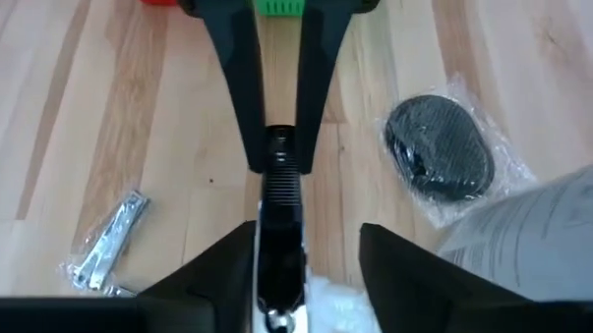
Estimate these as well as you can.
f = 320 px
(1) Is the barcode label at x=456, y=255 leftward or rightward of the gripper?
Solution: right
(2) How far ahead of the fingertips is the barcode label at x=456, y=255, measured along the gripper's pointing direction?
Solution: approx. 6.4 cm
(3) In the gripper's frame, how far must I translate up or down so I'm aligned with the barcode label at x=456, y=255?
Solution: down by 5.3 cm
